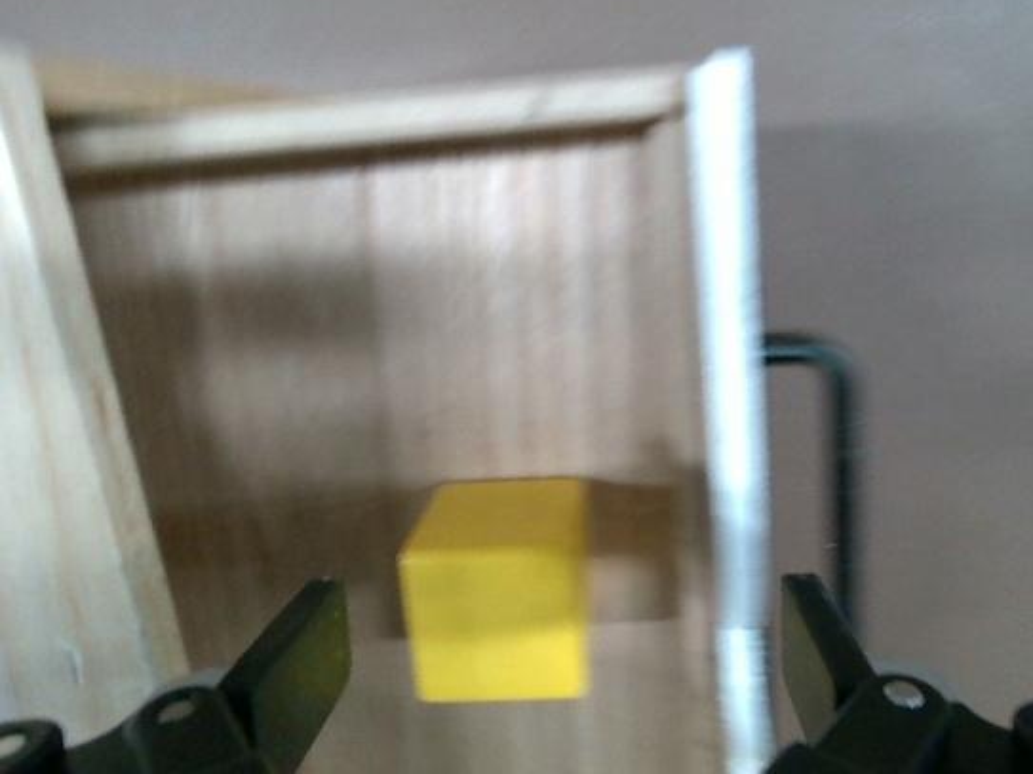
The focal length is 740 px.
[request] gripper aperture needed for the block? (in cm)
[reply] 4.8
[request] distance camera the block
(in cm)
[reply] 18.7
